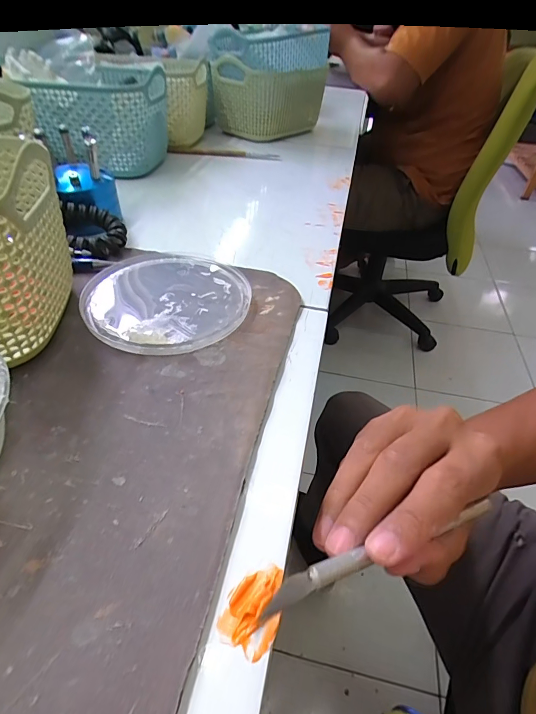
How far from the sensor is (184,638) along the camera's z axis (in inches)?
4.87

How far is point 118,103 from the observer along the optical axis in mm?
360

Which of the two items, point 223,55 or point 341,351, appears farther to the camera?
point 341,351

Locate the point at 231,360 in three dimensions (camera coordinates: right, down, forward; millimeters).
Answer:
(-21, 2, 218)

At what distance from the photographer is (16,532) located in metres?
0.145

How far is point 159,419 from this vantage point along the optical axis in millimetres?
186

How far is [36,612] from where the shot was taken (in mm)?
127

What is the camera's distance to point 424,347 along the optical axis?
4.634 ft

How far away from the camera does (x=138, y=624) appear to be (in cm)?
12.6

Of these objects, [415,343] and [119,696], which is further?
[415,343]

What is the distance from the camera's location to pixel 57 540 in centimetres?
14.4

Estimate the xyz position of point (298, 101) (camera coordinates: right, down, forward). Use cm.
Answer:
(4.3, -36.0, 54.9)

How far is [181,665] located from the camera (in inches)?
4.69

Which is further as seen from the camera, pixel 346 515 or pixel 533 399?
pixel 533 399

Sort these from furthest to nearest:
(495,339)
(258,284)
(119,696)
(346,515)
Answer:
1. (495,339)
2. (258,284)
3. (346,515)
4. (119,696)

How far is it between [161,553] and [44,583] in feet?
0.127

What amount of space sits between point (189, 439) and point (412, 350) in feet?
4.395

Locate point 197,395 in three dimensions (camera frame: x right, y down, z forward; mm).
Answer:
(-36, 20, 198)

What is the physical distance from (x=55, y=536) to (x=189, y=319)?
13.1 cm

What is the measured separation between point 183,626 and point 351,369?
123.9cm

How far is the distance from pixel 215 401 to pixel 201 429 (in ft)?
0.060

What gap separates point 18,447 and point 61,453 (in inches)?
0.76

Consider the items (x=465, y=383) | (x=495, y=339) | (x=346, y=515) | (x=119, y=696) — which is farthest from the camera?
(x=495, y=339)
